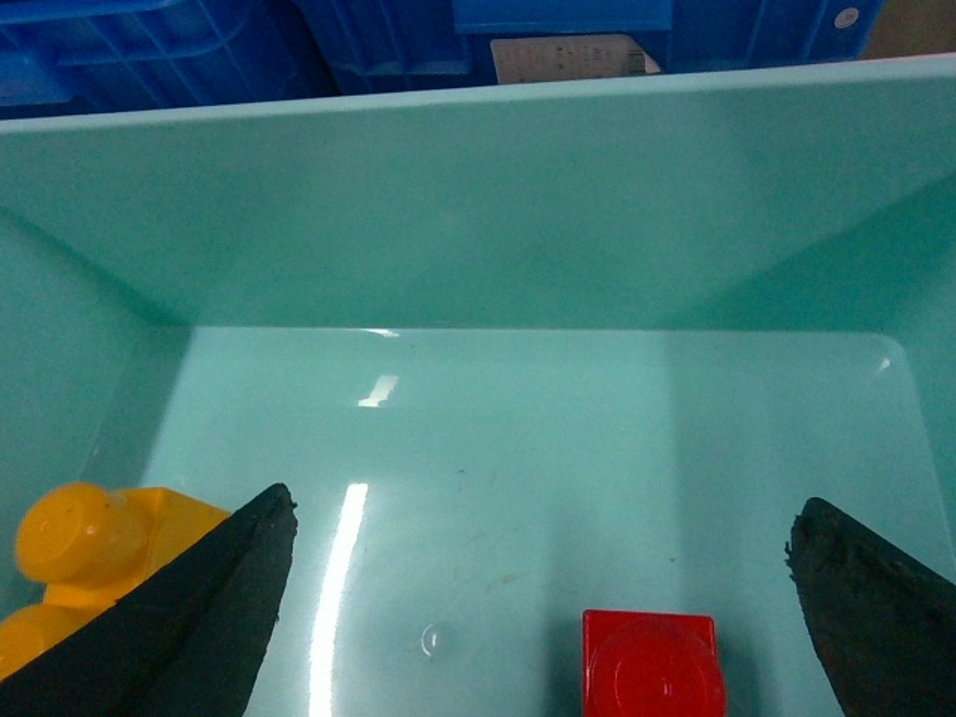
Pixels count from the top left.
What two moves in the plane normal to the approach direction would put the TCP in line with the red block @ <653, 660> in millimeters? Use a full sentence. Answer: 25 millimeters to the right and 42 millimeters down should do it.
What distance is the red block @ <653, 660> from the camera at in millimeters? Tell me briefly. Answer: 122 millimeters from the camera.
